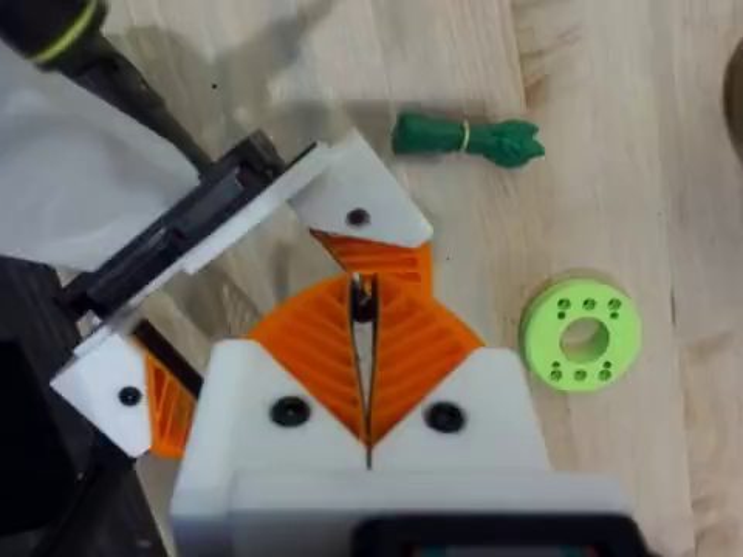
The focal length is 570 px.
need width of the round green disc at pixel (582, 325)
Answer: 9.0 centimeters wide.
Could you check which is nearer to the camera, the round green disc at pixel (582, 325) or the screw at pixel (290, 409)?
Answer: Should be the screw.
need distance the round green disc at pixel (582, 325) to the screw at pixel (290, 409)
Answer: Straight line: 35.8 centimeters.
